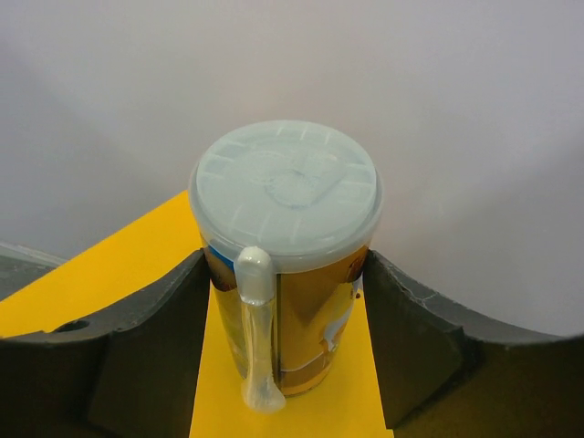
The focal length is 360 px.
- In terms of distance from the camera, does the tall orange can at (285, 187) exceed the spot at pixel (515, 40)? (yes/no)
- No
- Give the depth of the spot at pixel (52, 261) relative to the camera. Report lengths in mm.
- 662 millimeters
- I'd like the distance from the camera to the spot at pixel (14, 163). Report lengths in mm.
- 477 millimeters
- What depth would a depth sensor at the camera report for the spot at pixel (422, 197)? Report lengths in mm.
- 362 millimeters
